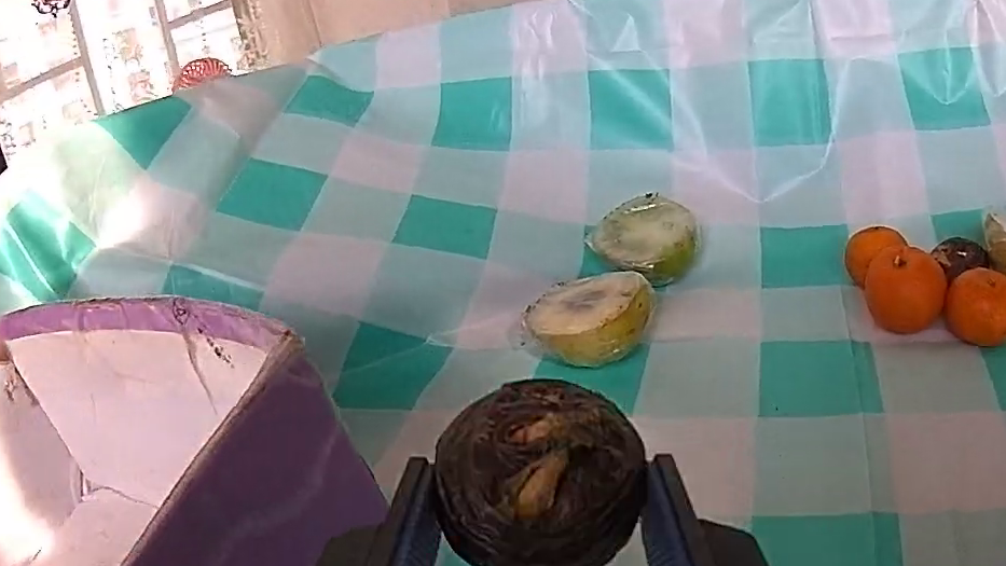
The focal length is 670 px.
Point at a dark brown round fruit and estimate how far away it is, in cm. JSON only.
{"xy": [537, 468], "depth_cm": 10.9}
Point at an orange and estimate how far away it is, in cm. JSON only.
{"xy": [987, 307], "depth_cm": 26.5}
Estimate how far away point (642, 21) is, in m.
0.420
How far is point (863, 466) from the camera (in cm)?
23.9
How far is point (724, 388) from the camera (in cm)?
30.1
